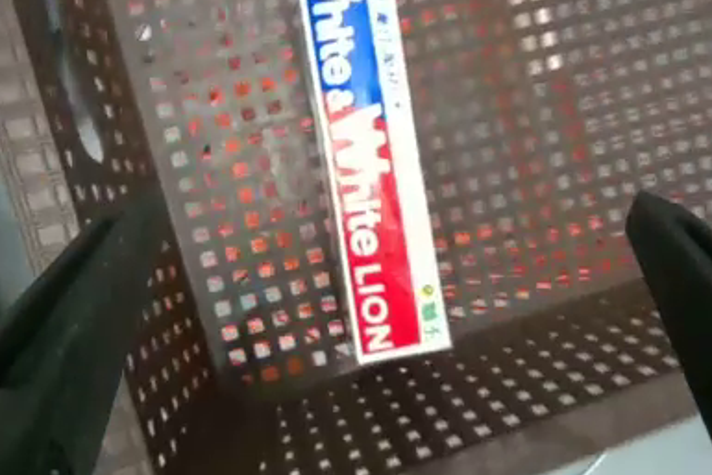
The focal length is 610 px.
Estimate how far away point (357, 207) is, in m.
0.22
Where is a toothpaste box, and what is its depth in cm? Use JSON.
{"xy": [363, 152], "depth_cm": 21.8}
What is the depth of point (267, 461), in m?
0.22
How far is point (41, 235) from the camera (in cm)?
17.5
